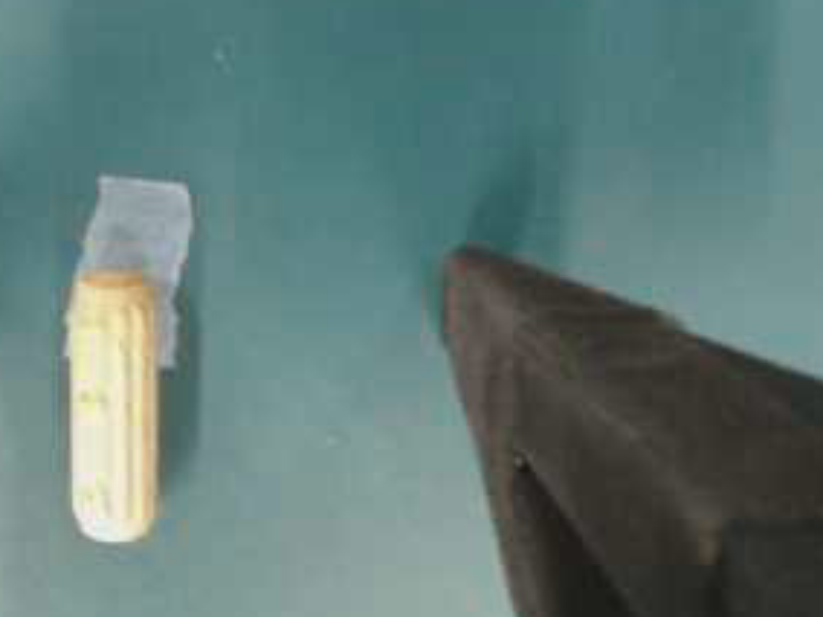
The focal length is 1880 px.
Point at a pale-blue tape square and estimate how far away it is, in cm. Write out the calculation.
Position in the image: (140, 218)
Endpoints: (80, 263), (183, 277)
Span in pixels = sqrt((183 - 80)^2 + (277 - 263)^2) = 104 px
Physical span: about 1.0 cm
Depth = focal length * physical span / span in pixels = 1880 * 1.0 / 104 = 18.1 cm
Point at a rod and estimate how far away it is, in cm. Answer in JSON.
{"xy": [117, 401], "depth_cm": 18.0}
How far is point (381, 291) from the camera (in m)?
0.183
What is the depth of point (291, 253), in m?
0.183
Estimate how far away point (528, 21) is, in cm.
17.6
